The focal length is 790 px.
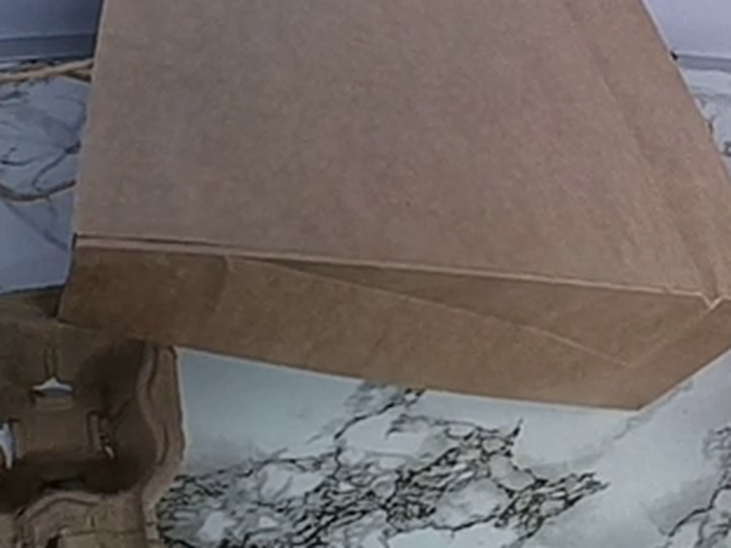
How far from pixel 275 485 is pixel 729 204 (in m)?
0.254

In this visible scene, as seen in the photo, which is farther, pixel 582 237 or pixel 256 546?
pixel 256 546

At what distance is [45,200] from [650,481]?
0.361 metres

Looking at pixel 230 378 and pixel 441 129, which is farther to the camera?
pixel 230 378

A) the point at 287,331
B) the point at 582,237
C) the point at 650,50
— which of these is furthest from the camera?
the point at 650,50

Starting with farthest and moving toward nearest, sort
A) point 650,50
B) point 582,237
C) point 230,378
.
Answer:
point 650,50 → point 230,378 → point 582,237

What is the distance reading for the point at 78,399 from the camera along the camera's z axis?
0.344 m

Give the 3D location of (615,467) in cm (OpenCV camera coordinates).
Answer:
(13.3, 10.5, 40.3)

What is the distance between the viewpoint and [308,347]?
33.2cm

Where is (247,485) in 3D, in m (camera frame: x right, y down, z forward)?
(-0.055, 0.097, 0.351)

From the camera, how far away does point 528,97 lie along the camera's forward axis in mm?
343

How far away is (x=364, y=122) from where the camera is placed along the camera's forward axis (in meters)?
0.296

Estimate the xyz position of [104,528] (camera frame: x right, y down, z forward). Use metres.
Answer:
(-0.102, 0.098, 0.285)

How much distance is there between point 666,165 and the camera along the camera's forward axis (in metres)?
0.351

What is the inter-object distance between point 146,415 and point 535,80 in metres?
0.227

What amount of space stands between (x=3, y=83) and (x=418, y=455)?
12.78 inches

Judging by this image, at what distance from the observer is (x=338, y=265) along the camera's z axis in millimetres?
254

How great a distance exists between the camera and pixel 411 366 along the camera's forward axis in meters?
0.353

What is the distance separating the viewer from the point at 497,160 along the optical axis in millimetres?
308

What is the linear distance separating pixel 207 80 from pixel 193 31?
0.112ft

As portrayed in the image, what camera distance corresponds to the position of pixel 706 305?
1.026 ft

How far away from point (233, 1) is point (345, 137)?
3.69 inches

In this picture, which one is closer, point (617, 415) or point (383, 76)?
point (383, 76)
